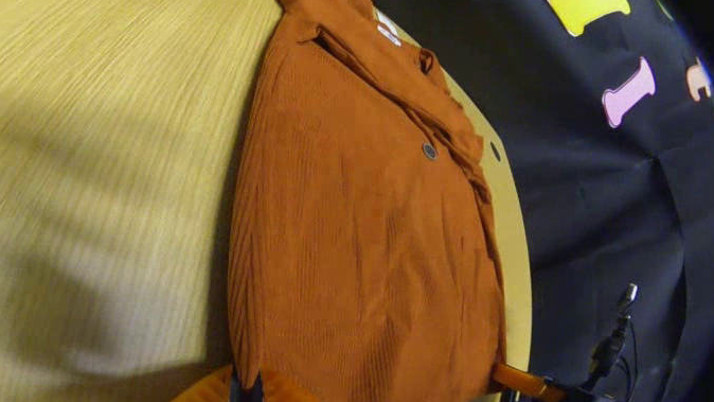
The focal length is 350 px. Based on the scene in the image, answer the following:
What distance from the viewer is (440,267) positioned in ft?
0.950

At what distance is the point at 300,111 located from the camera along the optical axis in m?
0.211

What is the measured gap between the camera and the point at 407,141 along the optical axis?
31.4 centimetres

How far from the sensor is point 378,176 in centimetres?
25.3

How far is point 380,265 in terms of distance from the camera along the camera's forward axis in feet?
0.731

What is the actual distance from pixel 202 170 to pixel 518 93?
838mm

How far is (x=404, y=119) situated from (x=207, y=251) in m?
0.253

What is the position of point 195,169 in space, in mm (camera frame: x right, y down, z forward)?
(-75, -18, 145)

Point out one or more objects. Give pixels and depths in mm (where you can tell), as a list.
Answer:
- black cloth wall (582,162)
- dark button (429,150): 352 mm

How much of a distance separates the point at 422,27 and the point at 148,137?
2.148ft

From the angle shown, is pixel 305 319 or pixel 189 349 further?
pixel 305 319

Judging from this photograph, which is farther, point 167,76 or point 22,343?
point 167,76

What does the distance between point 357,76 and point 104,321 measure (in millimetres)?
284

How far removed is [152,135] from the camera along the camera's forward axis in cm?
13.2

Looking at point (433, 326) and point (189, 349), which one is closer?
point (189, 349)

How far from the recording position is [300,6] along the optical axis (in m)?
0.259

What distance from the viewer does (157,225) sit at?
12.2cm

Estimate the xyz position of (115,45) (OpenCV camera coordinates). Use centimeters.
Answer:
(-11.7, -10.0, 12.9)
